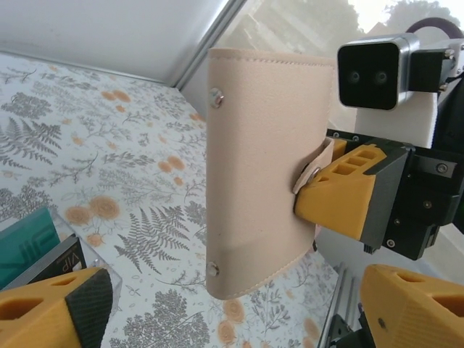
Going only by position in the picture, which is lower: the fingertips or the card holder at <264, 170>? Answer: the fingertips
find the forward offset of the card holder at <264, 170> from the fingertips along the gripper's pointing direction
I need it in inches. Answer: around 1.5 in
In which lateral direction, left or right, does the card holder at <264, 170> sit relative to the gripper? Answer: right
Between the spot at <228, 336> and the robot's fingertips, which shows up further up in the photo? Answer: the robot's fingertips
